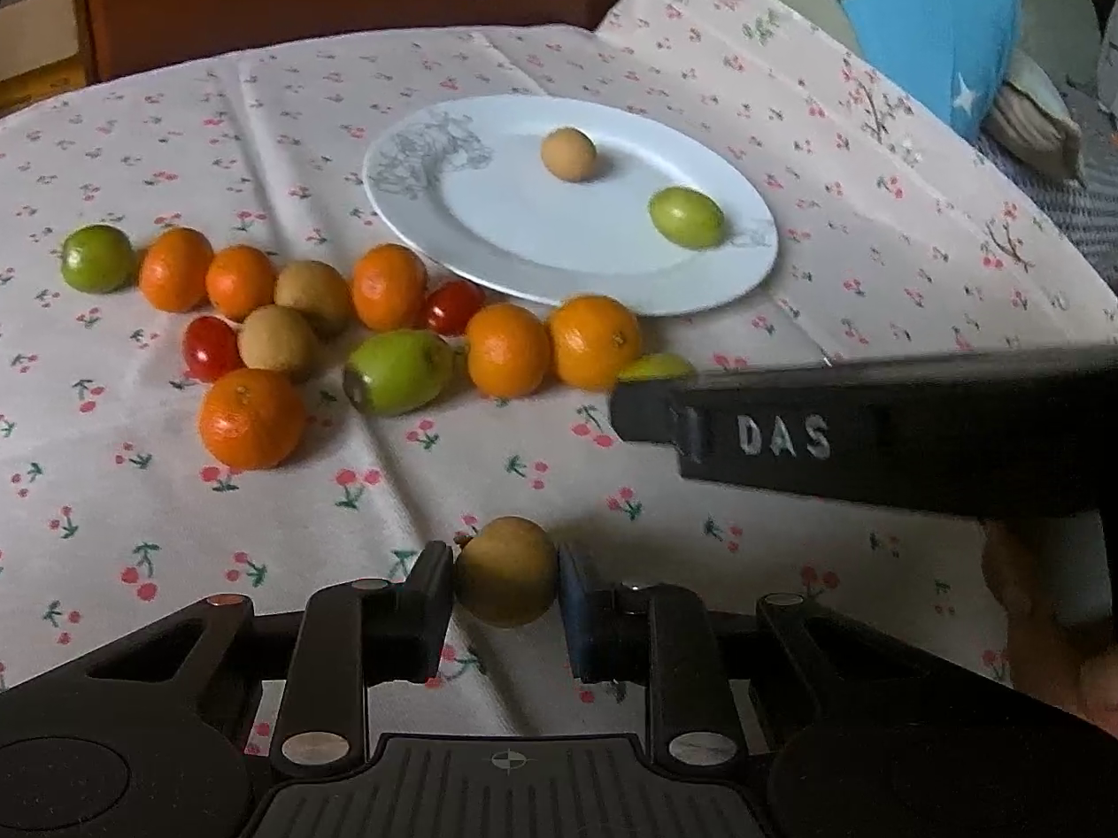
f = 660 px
How wide is the green fruit @ column 394, row 373 from the gripper's point of view in centimeters? Leave out the unit.
3.4
Which of the round brown fruit @ column 507, row 569 and the green fruit @ column 394, row 373 is at the greater distance from the camera?
green fruit
I want to know how far the orange @ column 251, row 410 is from the camera. [centimeters] Leave out the unit.
18.1
